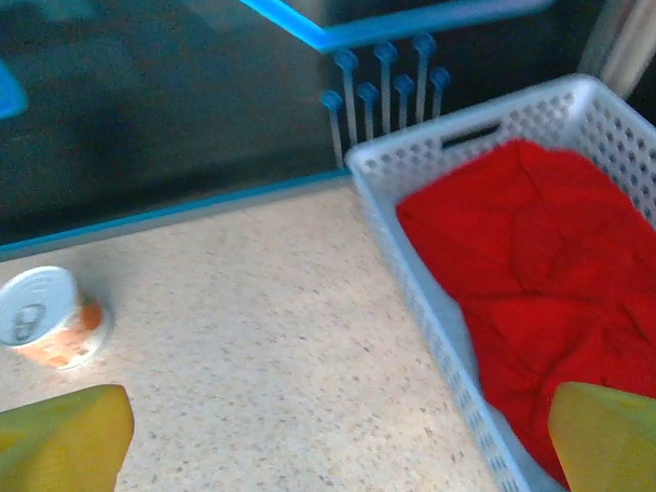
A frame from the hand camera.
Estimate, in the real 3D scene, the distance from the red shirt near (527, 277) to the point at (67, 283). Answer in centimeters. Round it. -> 39 centimeters
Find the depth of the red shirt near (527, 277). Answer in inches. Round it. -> 14 inches or so.
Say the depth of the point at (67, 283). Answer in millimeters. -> Approximately 362 millimeters.
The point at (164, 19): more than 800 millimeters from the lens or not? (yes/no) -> no
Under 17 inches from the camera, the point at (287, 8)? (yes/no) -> yes
